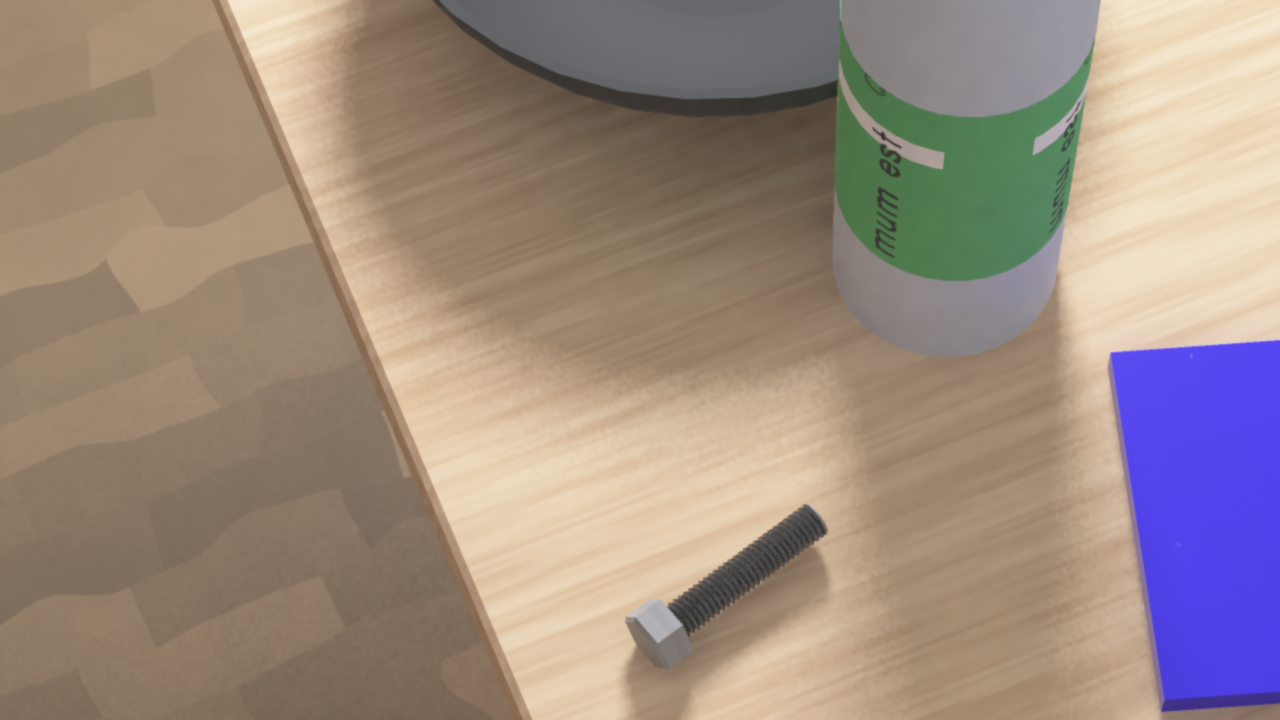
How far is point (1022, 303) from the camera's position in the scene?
2.585 feet

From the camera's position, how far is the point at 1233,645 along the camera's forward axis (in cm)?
75.0

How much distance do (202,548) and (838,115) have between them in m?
1.092

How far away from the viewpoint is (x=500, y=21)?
0.832 metres

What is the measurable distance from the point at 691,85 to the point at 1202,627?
0.203 metres

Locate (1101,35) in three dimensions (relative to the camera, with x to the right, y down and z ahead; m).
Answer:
(0.128, -0.090, 0.847)

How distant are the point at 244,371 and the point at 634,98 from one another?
3.543 feet

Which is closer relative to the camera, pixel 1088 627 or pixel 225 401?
pixel 1088 627

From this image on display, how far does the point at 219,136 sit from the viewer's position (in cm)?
192.0

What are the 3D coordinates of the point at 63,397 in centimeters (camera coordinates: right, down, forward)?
(-34.7, 2.3, 183.5)

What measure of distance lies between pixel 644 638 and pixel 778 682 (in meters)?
0.036

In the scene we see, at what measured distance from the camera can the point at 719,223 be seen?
82.3cm

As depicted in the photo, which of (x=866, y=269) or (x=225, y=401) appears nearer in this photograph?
(x=866, y=269)

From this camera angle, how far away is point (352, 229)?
2.711ft

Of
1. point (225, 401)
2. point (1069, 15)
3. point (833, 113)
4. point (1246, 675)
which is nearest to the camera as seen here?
point (1069, 15)

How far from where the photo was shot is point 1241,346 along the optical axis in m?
0.789

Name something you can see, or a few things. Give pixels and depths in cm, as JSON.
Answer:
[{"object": "bolt", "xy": [720, 588], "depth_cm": 75.8}]

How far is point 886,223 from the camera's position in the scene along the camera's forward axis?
75.3 cm
